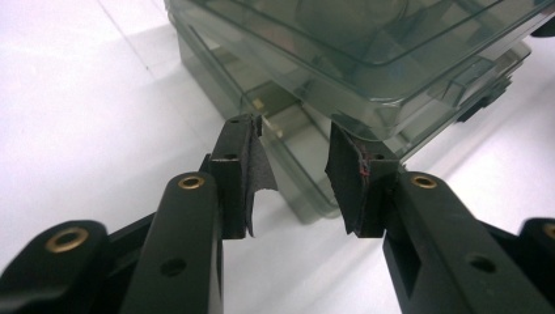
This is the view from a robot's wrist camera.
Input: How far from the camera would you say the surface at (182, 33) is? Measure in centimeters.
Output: approximately 14.0 centimeters
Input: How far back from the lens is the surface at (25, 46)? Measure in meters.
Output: approximately 0.156 meters
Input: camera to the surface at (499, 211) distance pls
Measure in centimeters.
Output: approximately 18.1 centimeters
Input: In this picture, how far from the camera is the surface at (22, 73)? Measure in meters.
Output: approximately 0.149 meters
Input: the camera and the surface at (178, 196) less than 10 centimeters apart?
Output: yes
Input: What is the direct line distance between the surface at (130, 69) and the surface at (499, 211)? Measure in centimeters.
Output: approximately 24.5 centimeters
